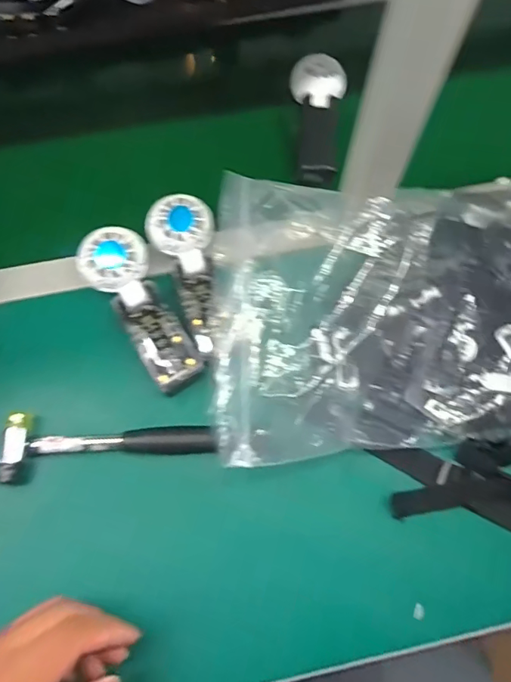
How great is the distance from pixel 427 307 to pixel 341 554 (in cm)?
23.9

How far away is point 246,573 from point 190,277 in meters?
0.269

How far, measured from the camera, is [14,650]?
33.2 cm

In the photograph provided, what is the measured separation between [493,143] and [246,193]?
539 mm

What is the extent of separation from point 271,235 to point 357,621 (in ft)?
1.145

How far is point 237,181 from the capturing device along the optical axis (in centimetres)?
47.1

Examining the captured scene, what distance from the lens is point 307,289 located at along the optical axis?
394 mm

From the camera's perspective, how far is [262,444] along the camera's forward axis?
394 mm

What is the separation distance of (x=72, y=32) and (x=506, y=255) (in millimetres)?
644

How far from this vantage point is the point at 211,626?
1.503 feet

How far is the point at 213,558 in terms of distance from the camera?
46.3 centimetres

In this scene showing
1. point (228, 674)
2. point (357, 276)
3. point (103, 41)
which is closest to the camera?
point (357, 276)

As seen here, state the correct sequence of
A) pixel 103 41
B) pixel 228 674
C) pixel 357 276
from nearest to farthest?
pixel 357 276 < pixel 228 674 < pixel 103 41

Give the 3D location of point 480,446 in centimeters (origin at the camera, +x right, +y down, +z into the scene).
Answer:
(18.5, 8.1, 43.4)

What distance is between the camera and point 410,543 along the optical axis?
1.601 feet

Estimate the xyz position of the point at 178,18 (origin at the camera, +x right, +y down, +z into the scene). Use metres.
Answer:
(-0.117, -0.492, 0.669)

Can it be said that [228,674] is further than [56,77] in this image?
No

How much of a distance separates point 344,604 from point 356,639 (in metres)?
0.028

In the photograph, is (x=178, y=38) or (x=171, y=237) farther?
(x=178, y=38)

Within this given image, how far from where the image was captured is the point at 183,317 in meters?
0.465

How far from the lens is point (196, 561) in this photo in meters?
0.461

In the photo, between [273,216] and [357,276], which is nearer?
[357,276]

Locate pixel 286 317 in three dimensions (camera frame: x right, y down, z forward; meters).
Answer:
(0.024, -0.023, 0.396)
